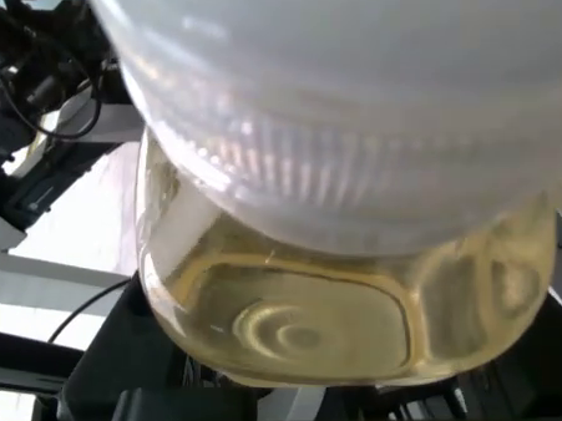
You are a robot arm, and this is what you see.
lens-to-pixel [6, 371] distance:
27.2 centimetres
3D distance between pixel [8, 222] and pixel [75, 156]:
13.5 centimetres
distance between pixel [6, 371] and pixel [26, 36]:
34.5 centimetres
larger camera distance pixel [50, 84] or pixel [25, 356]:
pixel [50, 84]
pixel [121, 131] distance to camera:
50.6 centimetres
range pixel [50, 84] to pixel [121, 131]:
9.1 centimetres
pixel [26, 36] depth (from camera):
43.0 centimetres
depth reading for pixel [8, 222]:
54.2 centimetres
